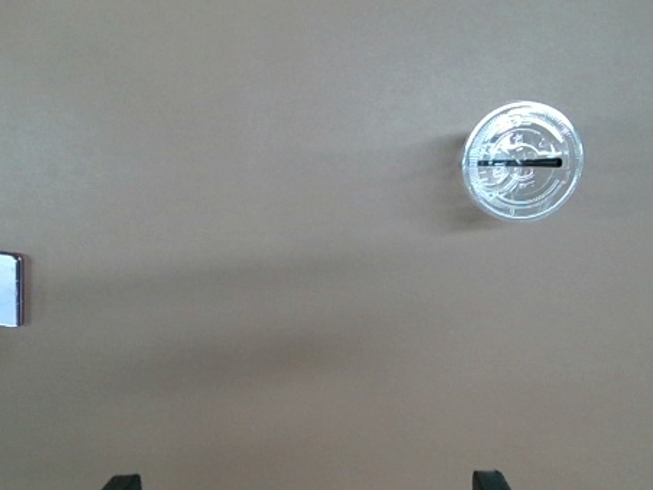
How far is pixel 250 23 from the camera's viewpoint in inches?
23.40

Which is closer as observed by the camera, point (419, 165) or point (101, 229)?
point (419, 165)

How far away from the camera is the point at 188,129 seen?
0.616 meters

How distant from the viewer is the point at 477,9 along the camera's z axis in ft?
1.867

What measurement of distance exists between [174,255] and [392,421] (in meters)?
0.314

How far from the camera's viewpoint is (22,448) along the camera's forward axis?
27.15 inches

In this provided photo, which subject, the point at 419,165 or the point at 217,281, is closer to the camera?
the point at 419,165

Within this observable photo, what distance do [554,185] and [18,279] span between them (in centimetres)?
58.0

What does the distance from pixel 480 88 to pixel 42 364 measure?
591 millimetres

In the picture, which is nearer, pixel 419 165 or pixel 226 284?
pixel 419 165

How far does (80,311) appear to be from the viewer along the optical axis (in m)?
0.657

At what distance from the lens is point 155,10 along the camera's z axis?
60.3 centimetres

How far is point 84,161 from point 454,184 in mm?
406

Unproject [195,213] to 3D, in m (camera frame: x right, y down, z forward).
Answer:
(-0.144, -0.034, 0.627)

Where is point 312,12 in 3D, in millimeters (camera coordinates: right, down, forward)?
(-14, -238, 586)

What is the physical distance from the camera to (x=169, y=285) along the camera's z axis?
64.2 centimetres

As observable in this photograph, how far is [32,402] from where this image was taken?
0.680m

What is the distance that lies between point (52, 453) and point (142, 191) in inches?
13.74

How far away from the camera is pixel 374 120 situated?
594mm

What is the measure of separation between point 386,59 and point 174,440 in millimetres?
498

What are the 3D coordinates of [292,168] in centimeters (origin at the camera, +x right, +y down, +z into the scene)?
(-3.6, -8.2, 61.0)
